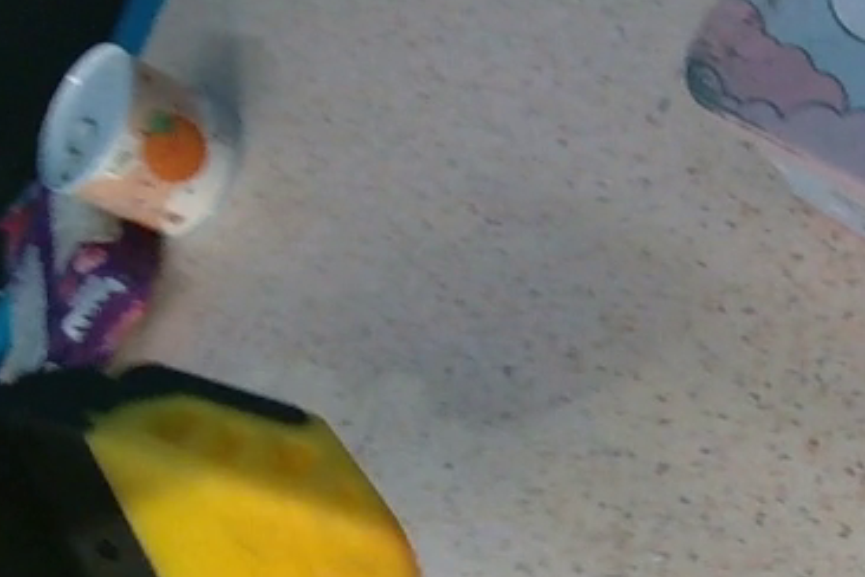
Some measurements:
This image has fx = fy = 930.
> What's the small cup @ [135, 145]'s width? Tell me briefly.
For the small cup @ [135, 145], the width is 95 mm.
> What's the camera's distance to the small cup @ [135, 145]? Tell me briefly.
The small cup @ [135, 145] is at a depth of 425 mm.
